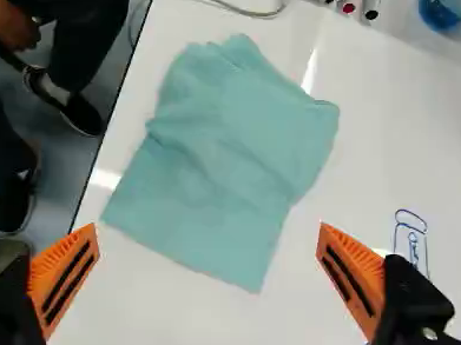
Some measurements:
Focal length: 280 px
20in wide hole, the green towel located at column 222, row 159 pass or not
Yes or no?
yes
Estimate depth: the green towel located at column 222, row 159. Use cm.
27.5cm
